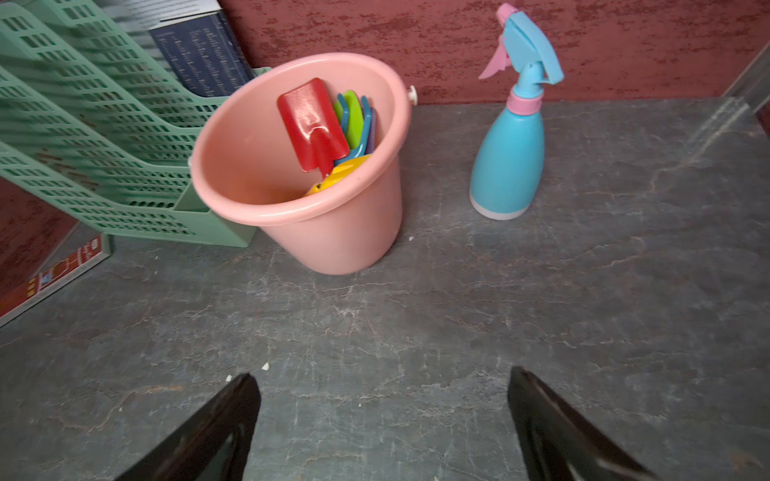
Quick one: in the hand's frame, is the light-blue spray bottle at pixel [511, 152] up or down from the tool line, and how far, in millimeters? 32 millimeters up
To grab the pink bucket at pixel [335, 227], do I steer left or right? left
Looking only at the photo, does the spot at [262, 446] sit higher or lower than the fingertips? lower
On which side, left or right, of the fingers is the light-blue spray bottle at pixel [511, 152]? right
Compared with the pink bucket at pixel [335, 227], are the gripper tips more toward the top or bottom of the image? bottom
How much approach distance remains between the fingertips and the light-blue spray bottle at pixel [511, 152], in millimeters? approx. 239 millimeters
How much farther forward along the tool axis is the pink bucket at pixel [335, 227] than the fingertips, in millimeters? approx. 172 millimeters
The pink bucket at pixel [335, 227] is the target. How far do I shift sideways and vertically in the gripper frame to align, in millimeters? 45 millimeters left and 22 millimeters down
